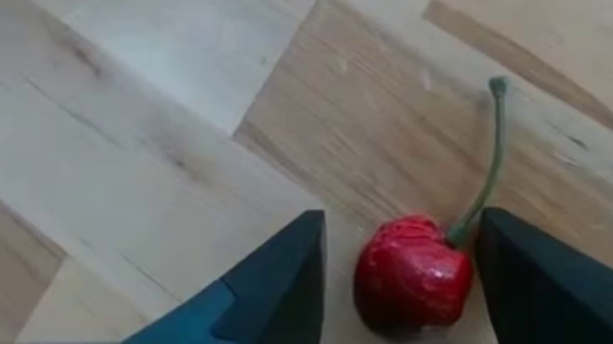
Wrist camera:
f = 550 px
How close are the fingertips to the cherry located at column 412, row 279, distance-wise? Use a full sentence.
Answer:
The distance separating the cherry located at column 412, row 279 from the fingertips is 10 millimetres.
